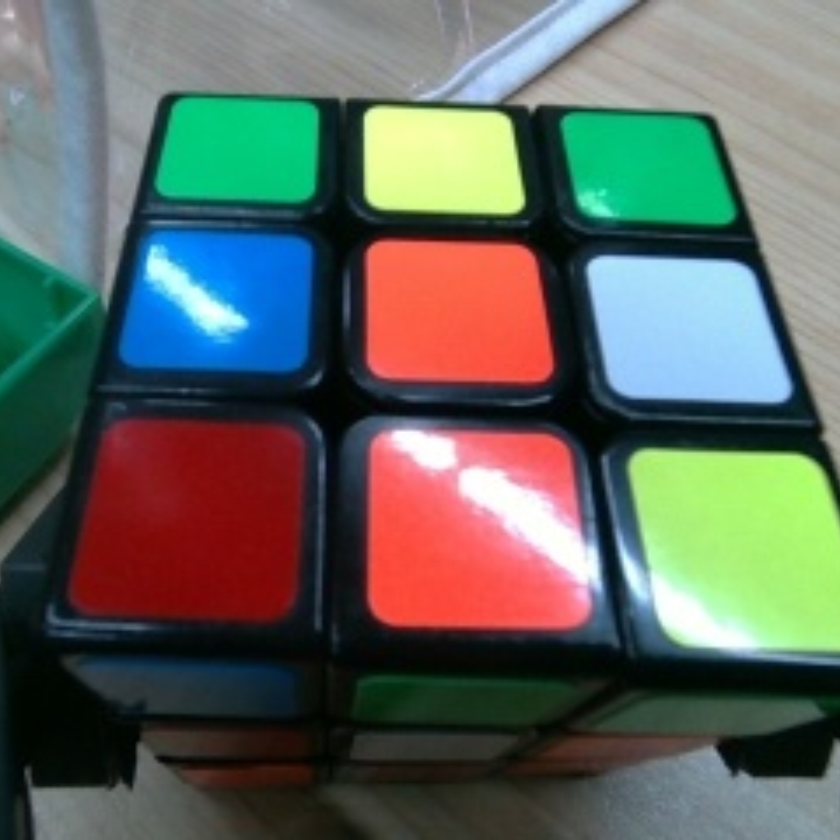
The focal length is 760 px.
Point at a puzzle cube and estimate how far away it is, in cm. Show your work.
Pixel: (449, 376)
Edge pixels: (82, 441), (817, 441)
Size in the image = 817 − 82 = 735 px
True size ≈ 4.9 cm
Depth = focal length × true size / size in the image = 760 × 4.9 / 735 = 5.1 cm
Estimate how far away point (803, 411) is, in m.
0.052
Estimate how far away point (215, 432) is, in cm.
5.0
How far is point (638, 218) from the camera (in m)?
0.061
